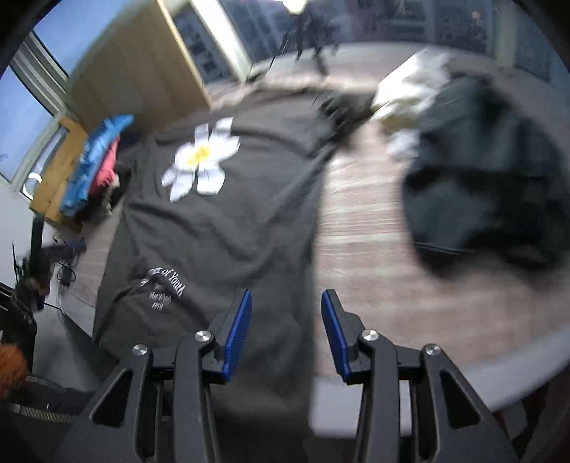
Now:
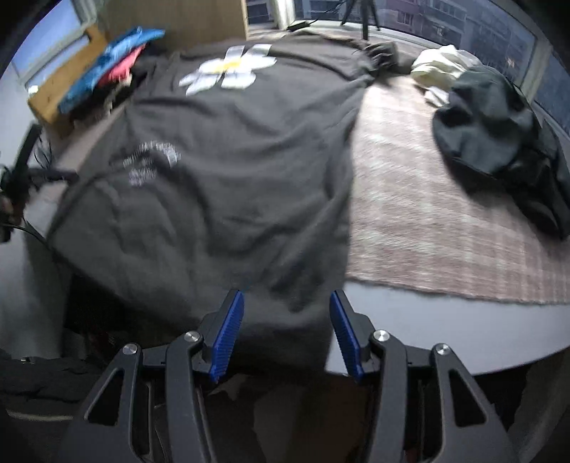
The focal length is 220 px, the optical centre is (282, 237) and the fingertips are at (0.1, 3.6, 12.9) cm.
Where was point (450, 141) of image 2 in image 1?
[418, 217]
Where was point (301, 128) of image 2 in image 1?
[271, 248]
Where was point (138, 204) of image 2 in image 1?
[165, 326]
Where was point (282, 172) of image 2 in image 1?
[261, 300]
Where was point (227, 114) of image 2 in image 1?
[209, 229]
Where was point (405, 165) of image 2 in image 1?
[369, 266]
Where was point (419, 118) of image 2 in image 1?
[385, 187]
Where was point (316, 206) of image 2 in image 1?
[289, 329]
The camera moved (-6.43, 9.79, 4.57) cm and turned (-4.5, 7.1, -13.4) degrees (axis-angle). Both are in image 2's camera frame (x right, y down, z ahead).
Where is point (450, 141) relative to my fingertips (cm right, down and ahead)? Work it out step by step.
Same point in image 1: (418, 217)
Lens distortion: too large to triangulate
Depth ~ 18.2 cm
Right of the camera ~ 19.6 cm
Down from the camera ~ -11.2 cm
From the fingertips = (right, down, depth) - fingertips = (19.6, -11.2, 18.2) - (0.1, 3.6, 12.9) = (19.5, -14.8, 5.3) cm
Between the fingers? no
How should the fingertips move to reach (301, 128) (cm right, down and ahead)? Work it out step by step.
Same point in image 1: (271, 248)
Lens distortion: too large to triangulate
Depth ~ 21.0 cm
Right of the camera ~ 2.0 cm
Down from the camera ~ -11.5 cm
From the fingertips = (right, down, depth) - fingertips = (2.0, -11.5, 21.0) - (0.1, 3.6, 12.9) = (1.9, -15.1, 8.1) cm
Between the fingers? no
